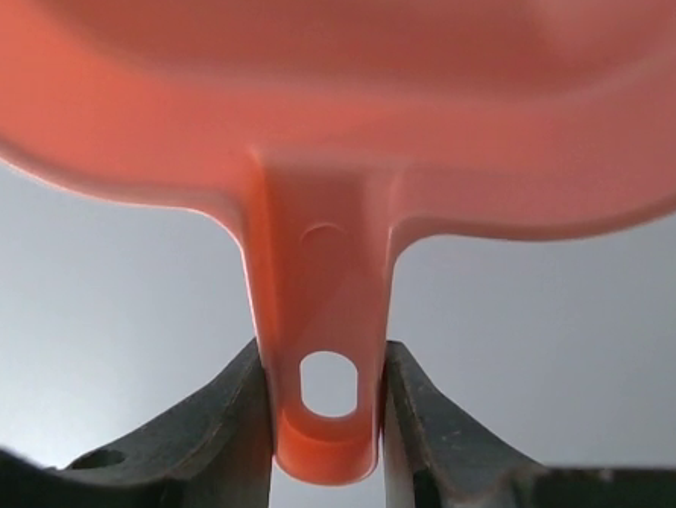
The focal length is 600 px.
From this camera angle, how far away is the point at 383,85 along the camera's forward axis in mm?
106

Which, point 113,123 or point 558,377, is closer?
point 113,123

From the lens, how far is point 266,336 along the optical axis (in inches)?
4.52

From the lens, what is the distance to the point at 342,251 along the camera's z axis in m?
0.105

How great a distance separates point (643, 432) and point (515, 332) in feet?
0.509

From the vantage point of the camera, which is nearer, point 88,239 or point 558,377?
point 88,239

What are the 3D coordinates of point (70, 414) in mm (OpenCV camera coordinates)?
(-210, 126, 468)

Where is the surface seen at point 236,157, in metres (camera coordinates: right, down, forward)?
(-0.017, -0.016, 0.102)

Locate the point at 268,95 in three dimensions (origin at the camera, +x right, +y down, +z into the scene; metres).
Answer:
(-0.013, -0.029, 0.109)

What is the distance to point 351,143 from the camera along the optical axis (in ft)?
0.336

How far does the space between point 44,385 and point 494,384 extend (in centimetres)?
33.8

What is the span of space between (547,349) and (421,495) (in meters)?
0.379

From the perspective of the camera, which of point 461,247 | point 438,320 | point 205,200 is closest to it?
point 205,200

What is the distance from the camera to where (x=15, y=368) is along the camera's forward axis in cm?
44.2

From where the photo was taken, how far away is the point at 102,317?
404 mm

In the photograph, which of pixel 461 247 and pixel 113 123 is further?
pixel 461 247

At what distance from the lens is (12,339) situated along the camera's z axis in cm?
42.3

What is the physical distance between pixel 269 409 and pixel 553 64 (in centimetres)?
8.4

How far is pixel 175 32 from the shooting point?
0.110 metres

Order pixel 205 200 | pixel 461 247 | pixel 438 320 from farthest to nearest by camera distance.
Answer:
1. pixel 438 320
2. pixel 461 247
3. pixel 205 200

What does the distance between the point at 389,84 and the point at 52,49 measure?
59 mm

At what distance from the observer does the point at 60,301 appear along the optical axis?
399mm
